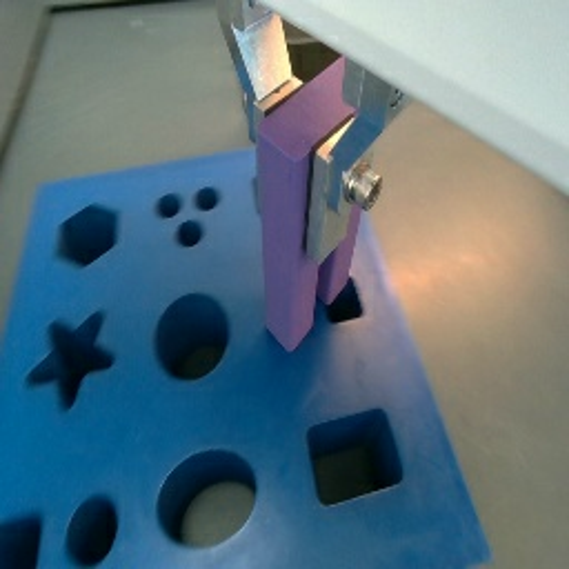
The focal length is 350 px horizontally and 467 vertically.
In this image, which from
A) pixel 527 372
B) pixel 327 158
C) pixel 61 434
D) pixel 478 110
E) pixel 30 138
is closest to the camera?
pixel 478 110

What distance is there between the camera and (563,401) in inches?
9.24

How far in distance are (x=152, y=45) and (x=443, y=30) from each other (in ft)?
1.54

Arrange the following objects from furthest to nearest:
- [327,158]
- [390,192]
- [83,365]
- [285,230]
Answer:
[390,192], [83,365], [285,230], [327,158]

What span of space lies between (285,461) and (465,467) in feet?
0.41

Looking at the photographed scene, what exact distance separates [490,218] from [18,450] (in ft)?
1.19

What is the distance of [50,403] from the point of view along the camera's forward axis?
0.588 feet

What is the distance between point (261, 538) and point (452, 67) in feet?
0.49

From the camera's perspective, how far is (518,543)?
197 millimetres

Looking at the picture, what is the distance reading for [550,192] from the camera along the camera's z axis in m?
0.33

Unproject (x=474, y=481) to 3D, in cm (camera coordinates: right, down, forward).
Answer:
(12.1, 9.0, 21.2)

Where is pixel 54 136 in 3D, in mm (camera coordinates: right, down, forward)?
(-233, -118, 359)

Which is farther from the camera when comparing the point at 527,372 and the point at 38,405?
the point at 527,372

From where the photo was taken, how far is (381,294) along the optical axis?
21.1 centimetres

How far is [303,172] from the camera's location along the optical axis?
0.12 m

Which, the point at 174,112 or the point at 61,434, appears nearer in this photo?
the point at 61,434

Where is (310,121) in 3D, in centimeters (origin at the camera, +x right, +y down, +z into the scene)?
(1.1, -4.4, 12.3)

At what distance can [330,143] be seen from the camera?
0.12 metres

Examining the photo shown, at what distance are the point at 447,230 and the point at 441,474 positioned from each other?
7.38 inches

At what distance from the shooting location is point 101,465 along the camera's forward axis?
0.17 m

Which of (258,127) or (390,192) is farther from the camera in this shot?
(390,192)

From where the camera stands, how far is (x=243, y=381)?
186 mm

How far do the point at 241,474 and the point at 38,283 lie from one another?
15.2 cm
